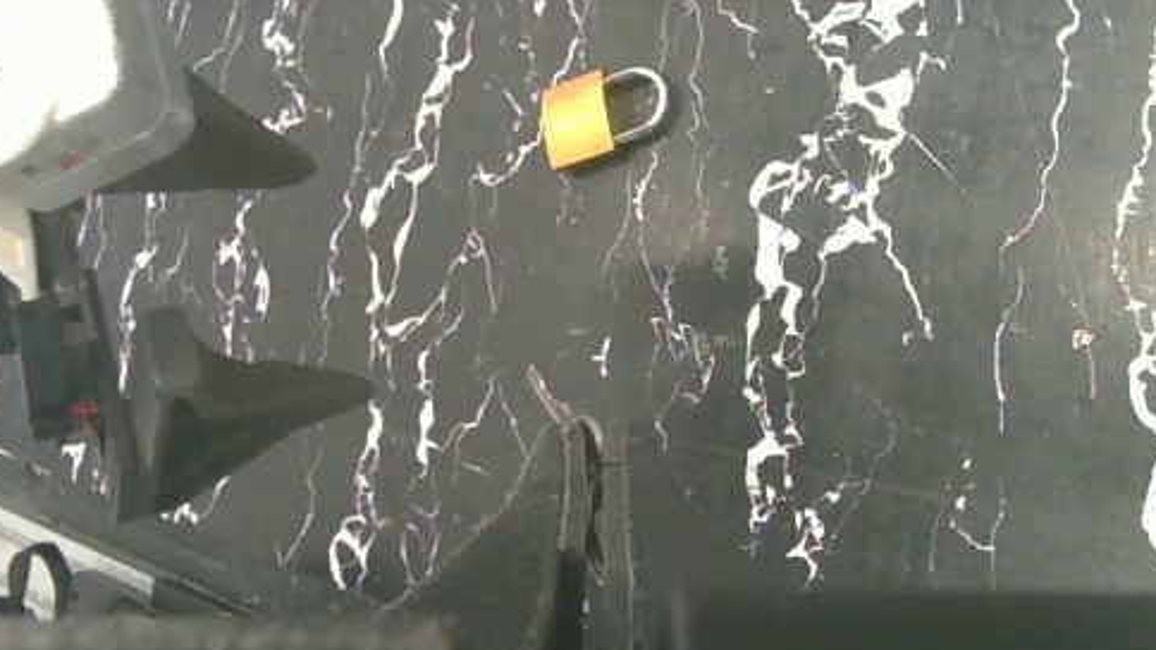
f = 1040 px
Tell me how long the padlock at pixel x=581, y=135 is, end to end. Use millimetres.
54 mm.
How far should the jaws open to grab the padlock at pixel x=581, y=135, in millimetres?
33 mm.
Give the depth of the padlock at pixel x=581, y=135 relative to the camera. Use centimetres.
42.9 cm.
